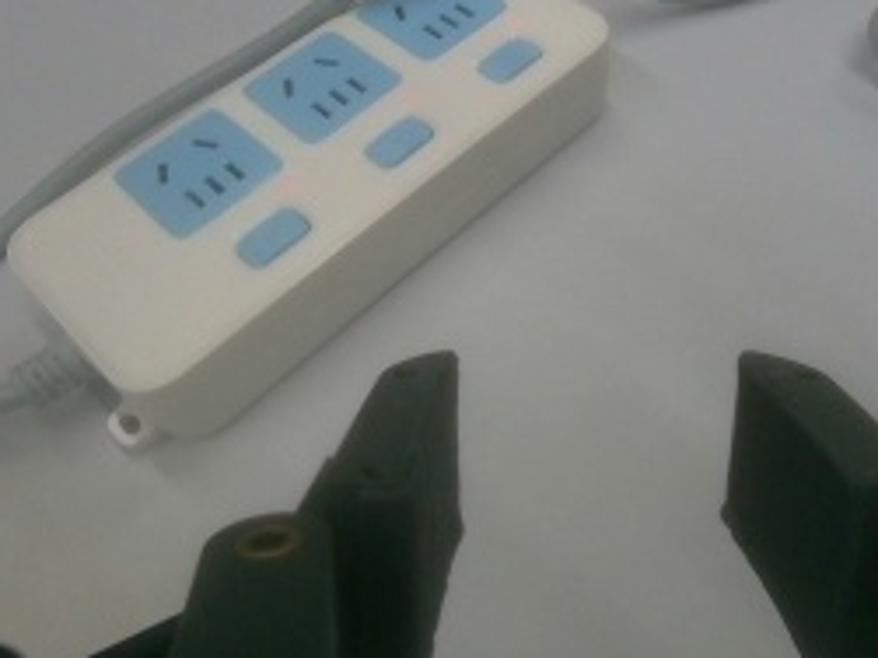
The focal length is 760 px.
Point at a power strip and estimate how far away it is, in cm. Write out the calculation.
Location: (320, 204)
Opposite edges: (81, 352), (582, 7)
Size in the image = sqrt((582 - 81)**2 + (352 - 7)**2) = 608 px
True size ~ 16.4 cm
Depth = focal length * true size / size in the image = 760 * 16.4 / 608 = 20.5 cm
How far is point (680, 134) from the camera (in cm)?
23.7
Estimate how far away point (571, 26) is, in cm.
22.1
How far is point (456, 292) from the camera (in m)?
0.212
